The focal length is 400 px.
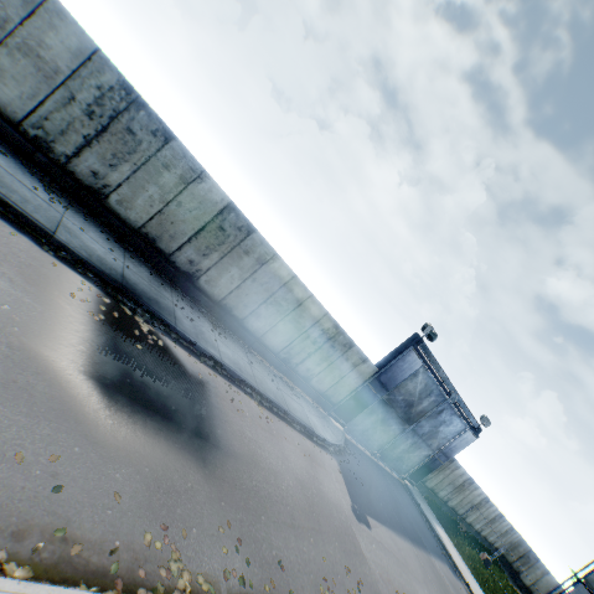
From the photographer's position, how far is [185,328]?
12.2m

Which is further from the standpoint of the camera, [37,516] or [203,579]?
[203,579]

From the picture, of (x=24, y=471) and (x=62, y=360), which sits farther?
(x=62, y=360)

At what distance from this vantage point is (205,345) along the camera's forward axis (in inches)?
493

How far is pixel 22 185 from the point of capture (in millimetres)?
10189

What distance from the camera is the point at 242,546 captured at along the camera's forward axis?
7.20m

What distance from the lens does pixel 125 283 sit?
11.0m

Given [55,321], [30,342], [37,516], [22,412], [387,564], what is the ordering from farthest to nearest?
[387,564]
[55,321]
[30,342]
[22,412]
[37,516]

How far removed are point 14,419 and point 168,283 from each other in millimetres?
8657

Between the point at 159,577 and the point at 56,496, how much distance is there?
1.78m

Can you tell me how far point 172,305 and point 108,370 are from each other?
4.93 m

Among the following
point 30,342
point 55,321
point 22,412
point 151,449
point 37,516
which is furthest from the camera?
point 55,321

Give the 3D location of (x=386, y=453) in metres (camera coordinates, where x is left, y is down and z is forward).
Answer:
(-5.49, 9.61, 23.14)

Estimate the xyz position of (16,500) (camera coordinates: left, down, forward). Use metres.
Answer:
(3.22, 2.37, 4.63)

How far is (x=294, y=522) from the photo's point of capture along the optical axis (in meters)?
9.43

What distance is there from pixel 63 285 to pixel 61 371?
105 inches

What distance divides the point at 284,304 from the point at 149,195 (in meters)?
6.16

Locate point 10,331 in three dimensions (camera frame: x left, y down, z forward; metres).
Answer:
(4.49, 0.59, 6.56)

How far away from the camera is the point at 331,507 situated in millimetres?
12025

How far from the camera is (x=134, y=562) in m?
5.19

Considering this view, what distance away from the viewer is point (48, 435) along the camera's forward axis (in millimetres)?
5648

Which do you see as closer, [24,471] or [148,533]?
[24,471]

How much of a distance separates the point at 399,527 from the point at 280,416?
837cm
